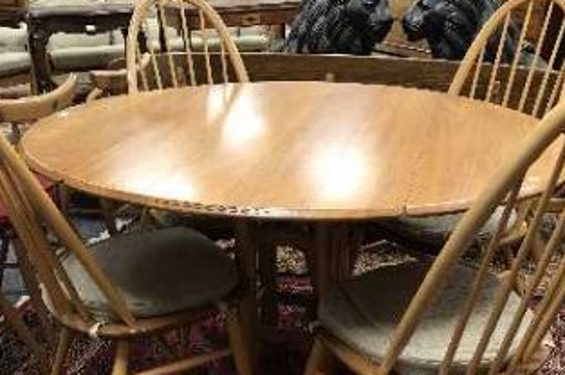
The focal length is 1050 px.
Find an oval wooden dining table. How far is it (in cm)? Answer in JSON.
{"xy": [287, 157], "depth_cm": 214.6}
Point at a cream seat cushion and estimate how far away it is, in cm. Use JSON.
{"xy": [432, 338], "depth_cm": 202.5}
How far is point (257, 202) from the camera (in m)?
1.933
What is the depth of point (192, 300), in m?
2.197
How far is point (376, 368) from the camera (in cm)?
201.2
